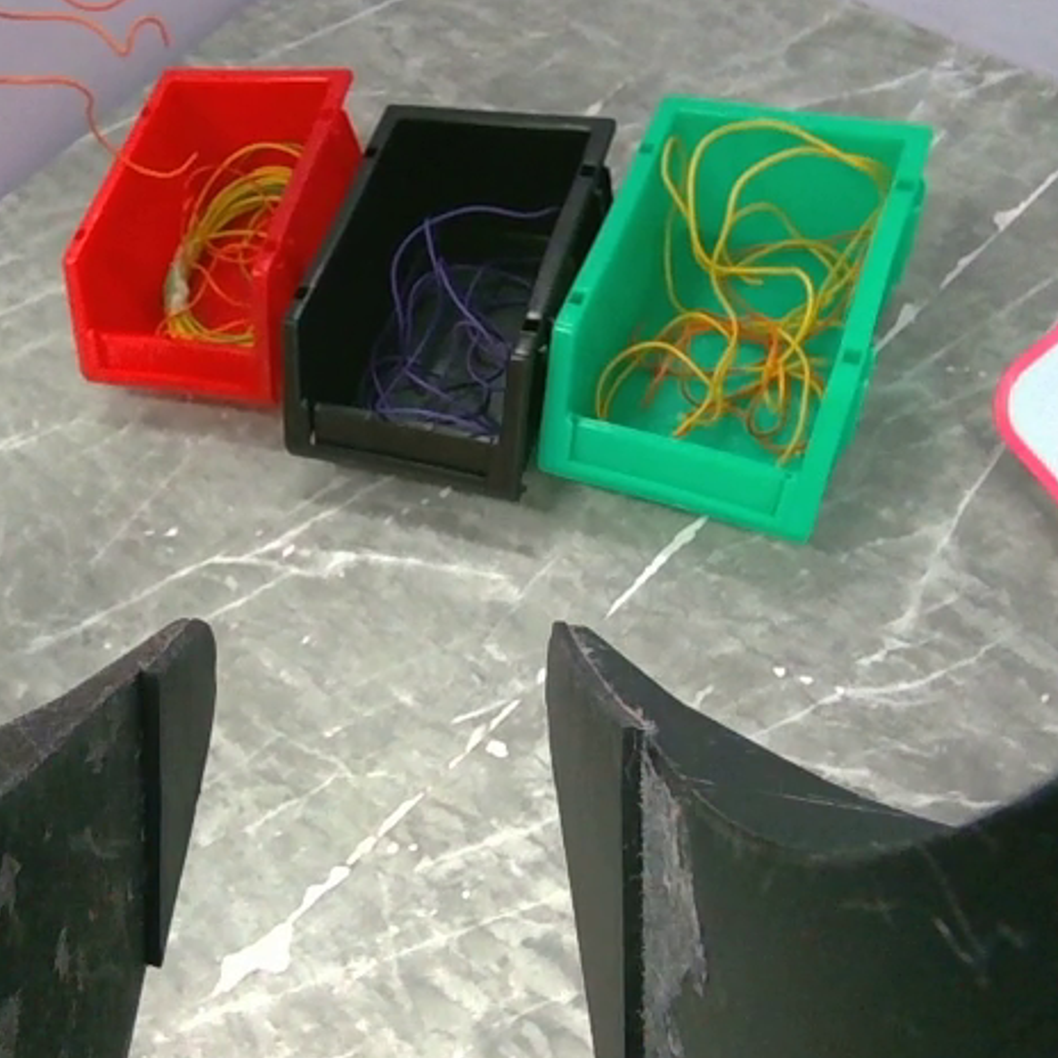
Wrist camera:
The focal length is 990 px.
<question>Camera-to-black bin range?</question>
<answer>It's 0.500 m away.</answer>
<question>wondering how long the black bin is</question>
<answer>It comes to about 0.183 m.</answer>
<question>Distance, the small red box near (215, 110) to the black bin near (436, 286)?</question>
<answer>That's roughly 0.184 m.</answer>
